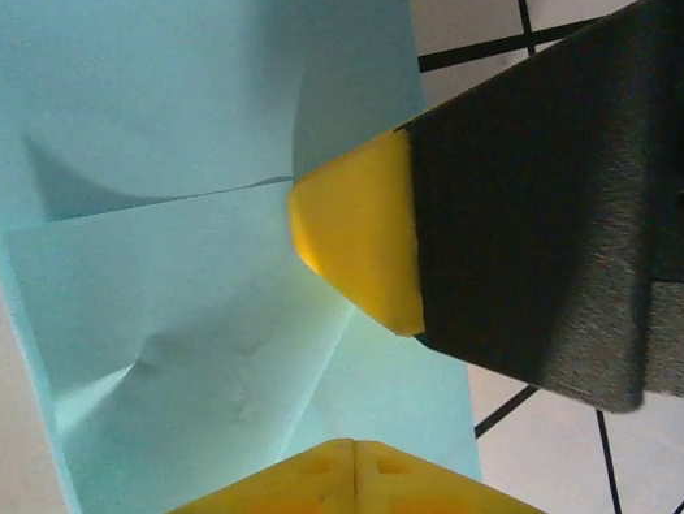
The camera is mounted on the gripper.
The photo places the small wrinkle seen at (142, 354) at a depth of 9.5 centimetres.
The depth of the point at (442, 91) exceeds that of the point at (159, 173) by 3.8 centimetres.
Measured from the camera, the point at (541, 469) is 16.2 centimetres away.
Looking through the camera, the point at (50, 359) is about 8.6 centimetres away.
